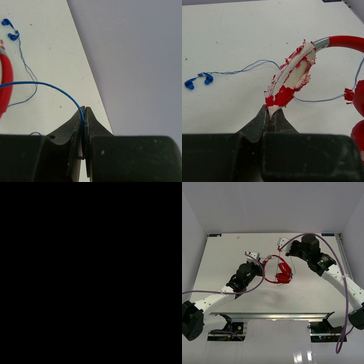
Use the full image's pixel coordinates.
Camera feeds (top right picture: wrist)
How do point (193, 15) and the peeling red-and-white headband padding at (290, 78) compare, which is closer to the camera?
Looks like the peeling red-and-white headband padding at (290, 78).

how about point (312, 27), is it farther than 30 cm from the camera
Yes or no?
yes

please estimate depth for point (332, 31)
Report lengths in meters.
About 0.544 m.

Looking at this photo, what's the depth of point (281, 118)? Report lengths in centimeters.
Looks like 10.5 cm.

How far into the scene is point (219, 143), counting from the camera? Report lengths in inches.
Around 1.3 in.

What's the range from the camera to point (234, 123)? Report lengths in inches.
Approximately 12.8 in.

